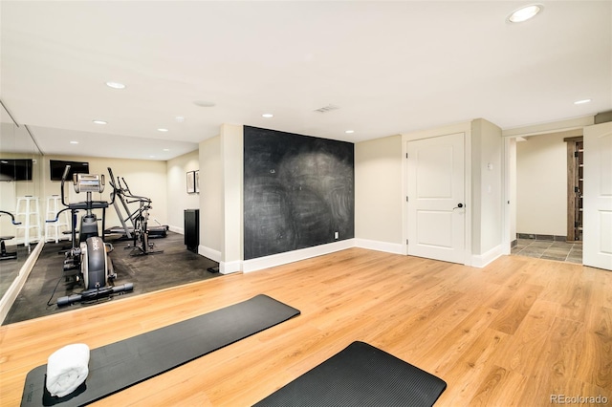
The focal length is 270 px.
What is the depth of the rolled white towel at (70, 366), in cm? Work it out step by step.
Edge pixels: (67, 344), (67, 395)
True size ≈ 30.5 cm
Size in pixels = 395 - 344 = 51 px
Distance = focal length · true size / size in pixels = 270 · 30.5 / 51 = 161.5 cm
